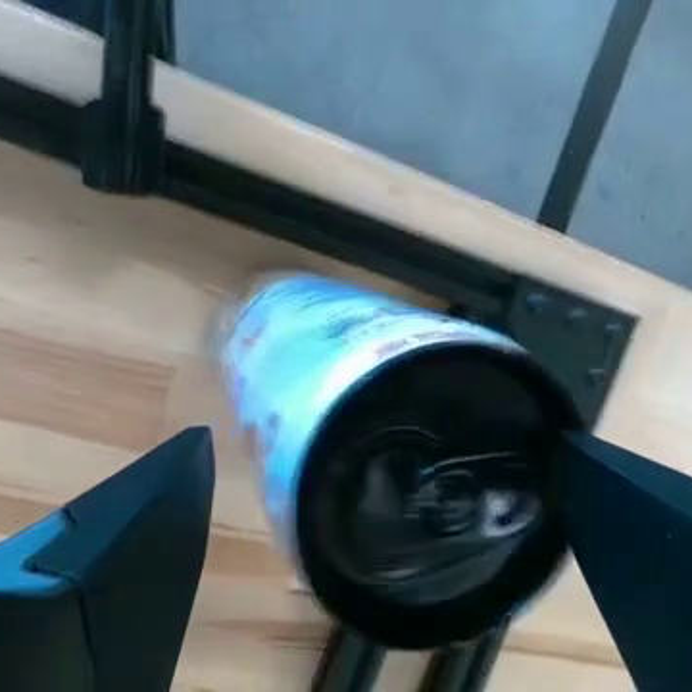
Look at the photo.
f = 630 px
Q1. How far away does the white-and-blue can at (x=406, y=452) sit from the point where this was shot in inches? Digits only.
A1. 4.4

